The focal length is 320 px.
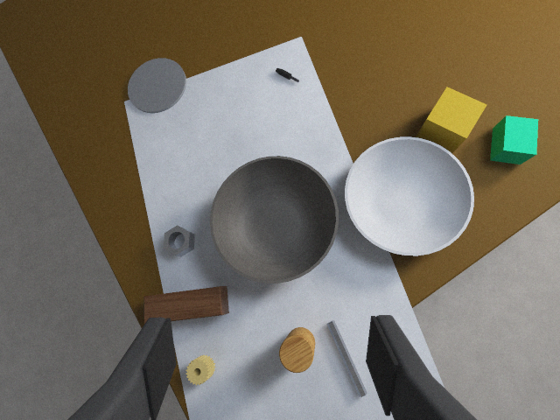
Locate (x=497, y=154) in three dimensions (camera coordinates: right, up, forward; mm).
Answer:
(246, 63, 359)

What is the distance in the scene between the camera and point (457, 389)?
1.097 m

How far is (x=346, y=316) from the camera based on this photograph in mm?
354

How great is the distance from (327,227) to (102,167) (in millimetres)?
321

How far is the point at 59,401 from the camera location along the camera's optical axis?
126.3cm

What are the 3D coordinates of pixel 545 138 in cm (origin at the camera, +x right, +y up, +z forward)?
(31.1, 8.4, 37.2)

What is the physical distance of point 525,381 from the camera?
3.533 feet

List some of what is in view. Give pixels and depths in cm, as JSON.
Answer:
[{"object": "nut", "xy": [173, 236], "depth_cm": 39.5}, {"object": "gear", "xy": [200, 369], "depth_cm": 34.1}, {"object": "bowl", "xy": [274, 220], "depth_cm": 38.7}, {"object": "block", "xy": [187, 304], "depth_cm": 35.2}, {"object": "cylinder", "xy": [297, 350], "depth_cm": 29.3}]

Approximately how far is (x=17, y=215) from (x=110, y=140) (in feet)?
4.715

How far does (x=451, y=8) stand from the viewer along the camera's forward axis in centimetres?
42.8

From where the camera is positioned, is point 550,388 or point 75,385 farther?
point 75,385

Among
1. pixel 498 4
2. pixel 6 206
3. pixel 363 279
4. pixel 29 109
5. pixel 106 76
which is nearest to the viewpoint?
pixel 363 279

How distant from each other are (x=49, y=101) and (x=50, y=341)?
1263 millimetres

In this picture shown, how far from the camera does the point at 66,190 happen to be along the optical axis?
58.44 inches

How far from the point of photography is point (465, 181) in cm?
34.4

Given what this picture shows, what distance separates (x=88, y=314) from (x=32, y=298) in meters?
0.282

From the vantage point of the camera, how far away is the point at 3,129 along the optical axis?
1616mm

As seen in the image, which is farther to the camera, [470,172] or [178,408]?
[178,408]
